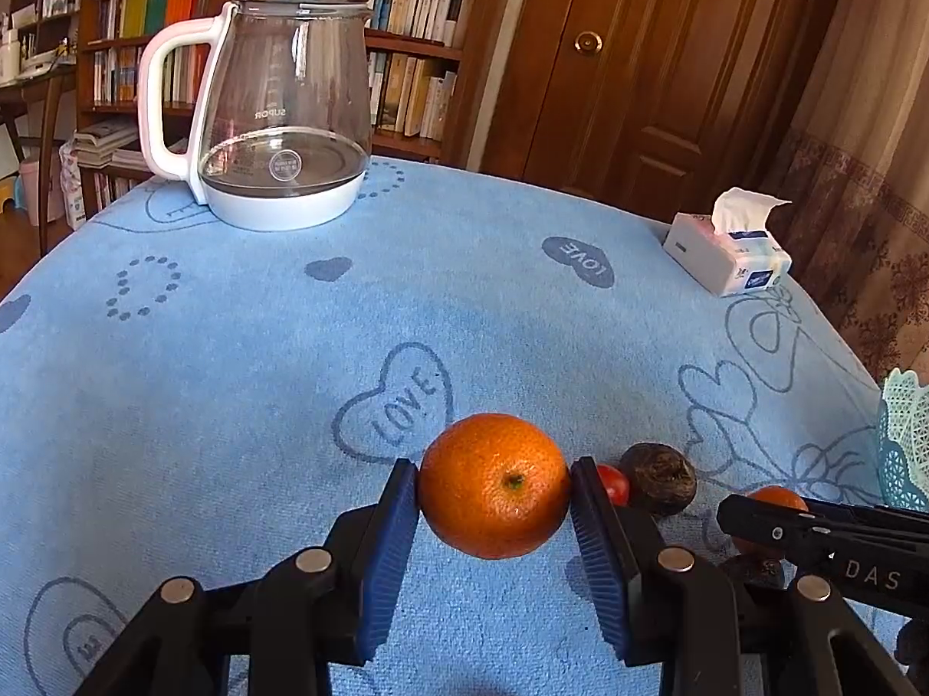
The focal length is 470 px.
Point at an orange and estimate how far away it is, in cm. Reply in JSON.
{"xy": [492, 478], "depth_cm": 10.8}
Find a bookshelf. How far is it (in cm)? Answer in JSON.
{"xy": [471, 60], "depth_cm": 101.3}
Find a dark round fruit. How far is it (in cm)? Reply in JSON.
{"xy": [658, 472], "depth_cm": 21.7}
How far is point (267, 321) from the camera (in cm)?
25.3
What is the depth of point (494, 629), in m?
0.16
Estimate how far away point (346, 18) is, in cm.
27.8
